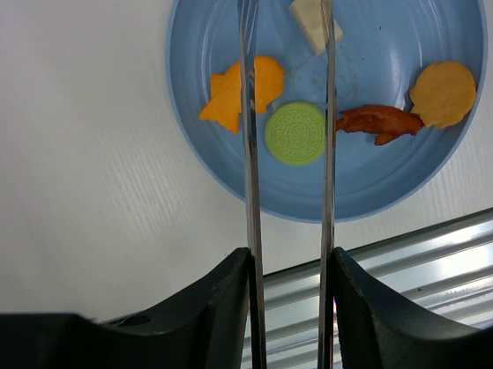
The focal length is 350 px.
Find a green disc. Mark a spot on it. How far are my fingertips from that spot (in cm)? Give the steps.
Where the fingertips would meet: pixel (288, 256), depth: about 14.9 cm
Green disc: pixel (295, 134), depth: about 24.0 cm
Ahead = object depth - fingertip depth = 24.0 - 14.9 = 9.1 cm
Right of the fingertips: about 0.5 cm
Down from the fingertips: about -7.3 cm
Total distance = sqrt(ahead^2 + right^2 + down^2) = sqrt(9.1^2 + 0.5^2 + (-7.3)^2) = 11.7 cm
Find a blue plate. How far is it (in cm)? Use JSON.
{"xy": [394, 37], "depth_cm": 22.7}
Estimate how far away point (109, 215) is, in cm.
27.4
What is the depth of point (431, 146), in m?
0.237
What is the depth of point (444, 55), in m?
0.225
